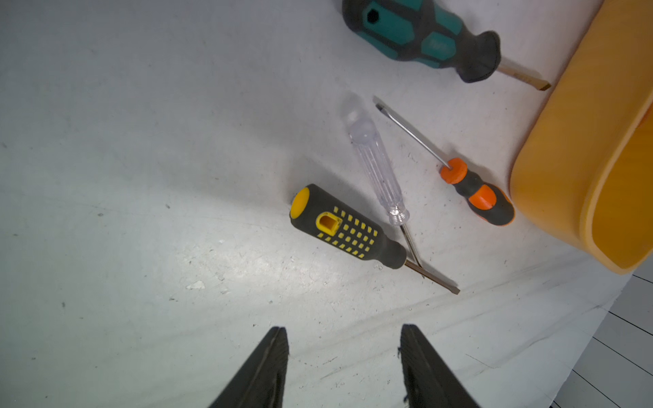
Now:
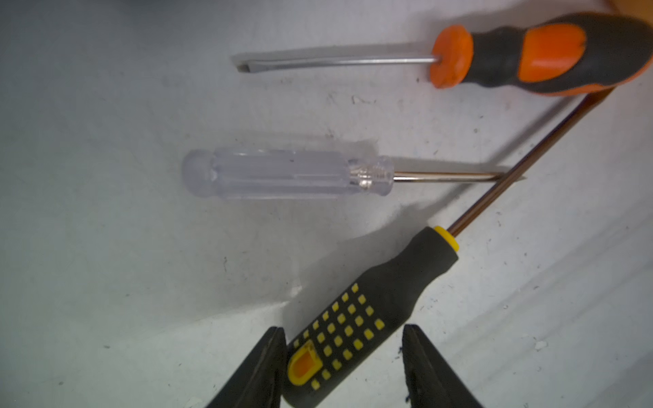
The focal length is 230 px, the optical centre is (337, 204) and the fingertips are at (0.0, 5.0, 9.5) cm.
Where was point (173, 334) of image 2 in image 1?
[224, 224]
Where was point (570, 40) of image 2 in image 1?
[493, 198]
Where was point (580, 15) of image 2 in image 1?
[499, 190]
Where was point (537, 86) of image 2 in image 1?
[474, 208]
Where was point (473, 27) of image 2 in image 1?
[468, 166]
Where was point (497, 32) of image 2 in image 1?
[475, 174]
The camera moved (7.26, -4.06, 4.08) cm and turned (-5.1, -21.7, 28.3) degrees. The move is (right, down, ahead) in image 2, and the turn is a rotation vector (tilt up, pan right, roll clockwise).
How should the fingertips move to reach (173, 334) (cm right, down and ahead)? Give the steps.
Match in image 1: (224, 224)
Lens distortion: small
With the camera's turn undone = (224, 224) rotated by (5.1, 21.7, -28.3) degrees = (332, 229)
Parallax in x = 332 - 173 = 159 px
Pixels from centre = 332 - 337 = -5 px
Depth = (focal length * move right - pixels from centre * move ahead) / parallax = (230 * 7.26 - (-5) * 4.08) / 159 = (1669.8 - (-20.4)) / 159 = 1690.2 / 159 = 10.6 cm
Right of the camera: about -7.6 cm
Down from the camera: about 5.6 cm
From the fingertips = (right, down, depth) - fingertips = (-7.6, 5.6, 10.6) - (0.0, 5.0, 9.5) = (-7.6, 0.6, 1.1) cm
If I closed now, would that point be between the fingertips? no
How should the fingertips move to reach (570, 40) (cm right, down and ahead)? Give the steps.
Match in image 1: (493, 198)
Lens distortion: small
With the camera's turn undone = (493, 198) rotated by (5.1, 21.7, -28.3) degrees = (635, 33)
Parallax in x = 635 - 570 = 65 px
Pixels from centre = 635 - 337 = 298 px
Depth = (focal length * move right - pixels from centre * move ahead) / parallax = (230 * 7.26 - 298 * 4.08) / 65 = (1669.8 - 1215.84) / 65 = 453.96 / 65 = 7.0 cm
Right of the camera: about 7.1 cm
Down from the camera: about -4.8 cm
From the fingertips = (right, down, depth) - fingertips = (7.1, -4.8, 7.0) - (0.0, 5.0, 9.5) = (7.1, -9.8, -2.5) cm
If I closed now, would that point be between the fingertips? no
